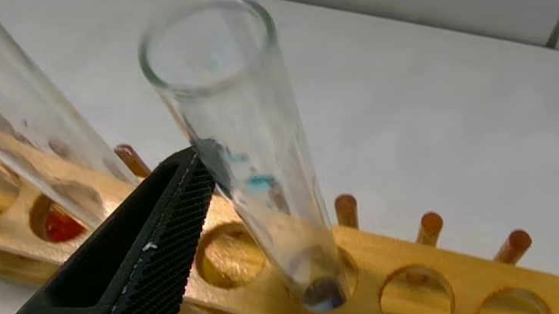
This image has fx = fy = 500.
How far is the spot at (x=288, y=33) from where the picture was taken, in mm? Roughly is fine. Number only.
329
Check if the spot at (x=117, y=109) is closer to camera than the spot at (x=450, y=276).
no
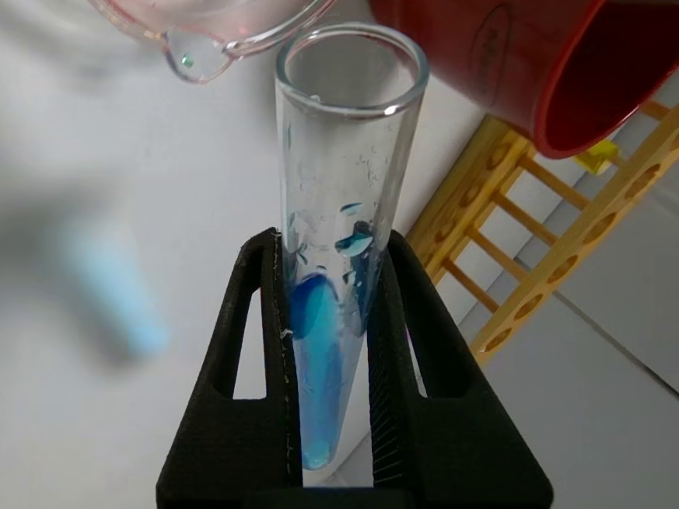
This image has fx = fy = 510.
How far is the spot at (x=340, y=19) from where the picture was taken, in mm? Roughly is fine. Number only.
198
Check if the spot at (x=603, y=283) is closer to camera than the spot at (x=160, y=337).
no
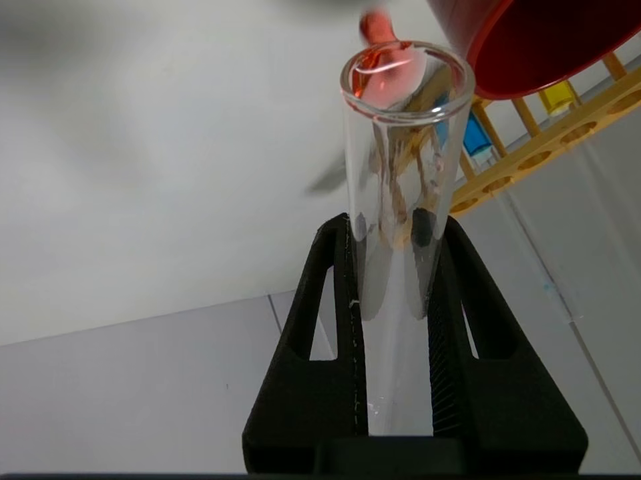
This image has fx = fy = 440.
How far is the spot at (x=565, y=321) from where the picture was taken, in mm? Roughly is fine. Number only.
451
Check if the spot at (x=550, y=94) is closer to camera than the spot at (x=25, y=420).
yes
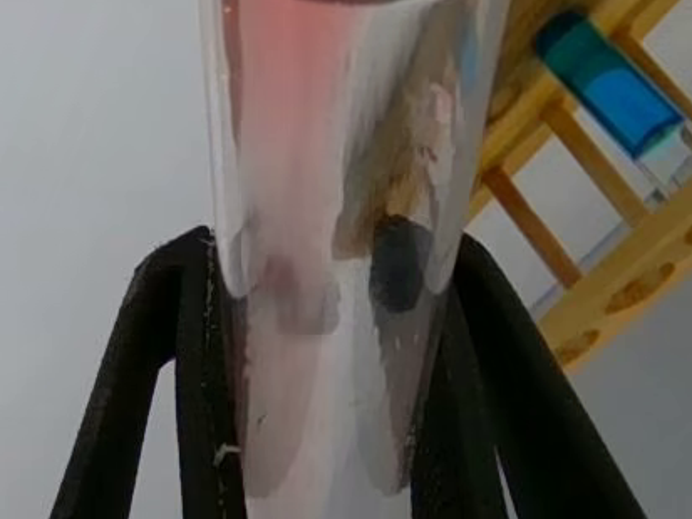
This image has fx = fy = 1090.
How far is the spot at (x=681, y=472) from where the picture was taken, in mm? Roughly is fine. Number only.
522
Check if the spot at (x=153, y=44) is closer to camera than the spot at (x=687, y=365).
yes
